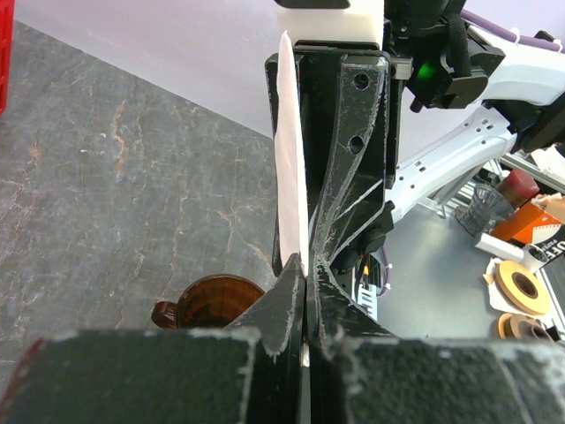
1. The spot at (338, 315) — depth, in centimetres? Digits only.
8.4
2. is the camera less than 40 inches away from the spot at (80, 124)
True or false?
true
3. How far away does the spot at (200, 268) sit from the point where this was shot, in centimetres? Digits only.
50.6
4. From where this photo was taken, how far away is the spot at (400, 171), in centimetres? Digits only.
49.7
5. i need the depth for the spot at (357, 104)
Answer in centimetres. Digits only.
19.8
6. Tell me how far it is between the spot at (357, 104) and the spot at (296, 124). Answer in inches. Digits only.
2.6
